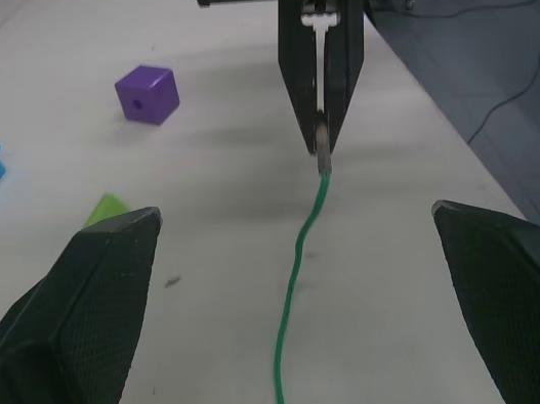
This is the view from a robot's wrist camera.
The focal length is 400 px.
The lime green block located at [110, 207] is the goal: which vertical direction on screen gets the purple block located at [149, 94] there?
Down.

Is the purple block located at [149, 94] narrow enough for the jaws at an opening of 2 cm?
No.

